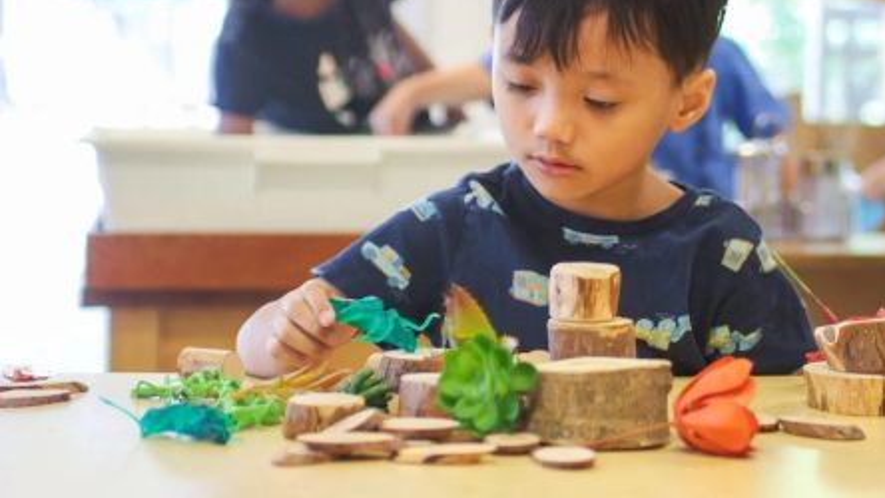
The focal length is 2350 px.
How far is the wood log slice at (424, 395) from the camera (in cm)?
118.3
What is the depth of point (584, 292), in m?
1.214
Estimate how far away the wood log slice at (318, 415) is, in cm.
116.0
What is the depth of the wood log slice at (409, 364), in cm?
124.5
